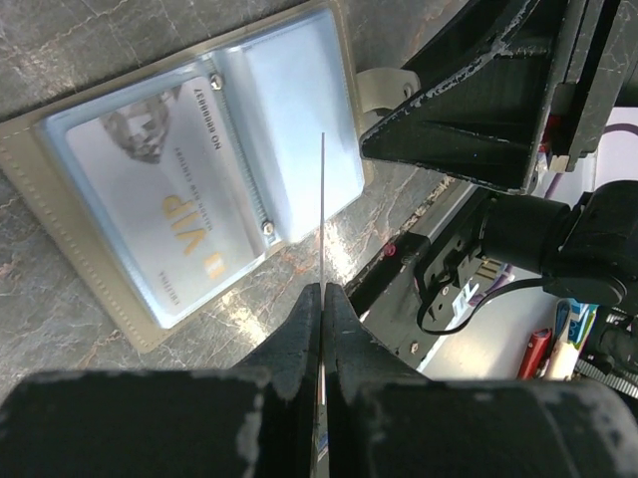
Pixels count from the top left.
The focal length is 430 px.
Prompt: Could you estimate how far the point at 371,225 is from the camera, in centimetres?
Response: 28.2

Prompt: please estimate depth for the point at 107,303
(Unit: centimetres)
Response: 17.4

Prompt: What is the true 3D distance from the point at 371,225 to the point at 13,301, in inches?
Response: 7.6

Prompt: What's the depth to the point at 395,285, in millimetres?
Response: 320

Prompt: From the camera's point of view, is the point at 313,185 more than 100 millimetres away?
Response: yes

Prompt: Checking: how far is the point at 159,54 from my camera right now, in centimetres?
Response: 16.0

